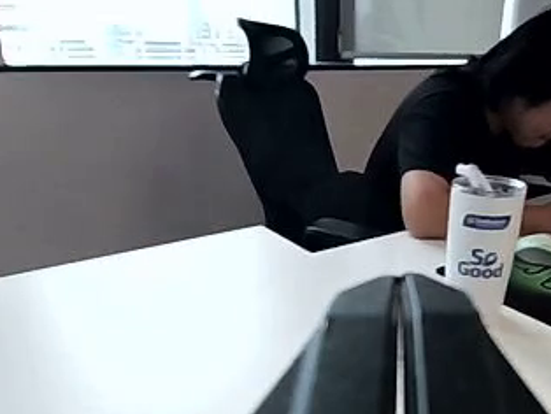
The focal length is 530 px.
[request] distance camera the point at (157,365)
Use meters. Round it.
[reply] 0.55 m.
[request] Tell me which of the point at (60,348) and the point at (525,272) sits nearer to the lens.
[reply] The point at (60,348).
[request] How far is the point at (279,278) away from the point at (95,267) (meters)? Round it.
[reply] 0.26 m.
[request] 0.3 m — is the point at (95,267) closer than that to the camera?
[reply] Nope.
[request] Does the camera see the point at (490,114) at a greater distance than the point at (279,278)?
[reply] Yep.
